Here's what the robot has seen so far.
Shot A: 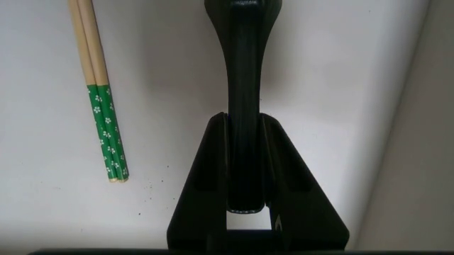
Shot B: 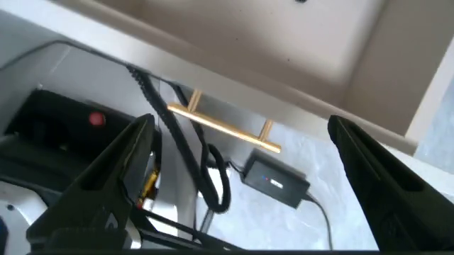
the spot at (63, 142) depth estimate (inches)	20.0
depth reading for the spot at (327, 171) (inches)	31.4
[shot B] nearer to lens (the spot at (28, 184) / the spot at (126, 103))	spot at (28, 184)
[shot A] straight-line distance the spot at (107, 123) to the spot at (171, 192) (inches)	3.3
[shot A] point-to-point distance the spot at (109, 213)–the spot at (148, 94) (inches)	5.2
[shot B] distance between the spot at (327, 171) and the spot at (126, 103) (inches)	26.6
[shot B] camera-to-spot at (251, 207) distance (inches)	32.0
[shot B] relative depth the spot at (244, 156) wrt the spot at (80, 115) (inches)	11.3
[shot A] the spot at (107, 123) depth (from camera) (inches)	7.2
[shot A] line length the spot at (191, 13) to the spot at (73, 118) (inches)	5.0
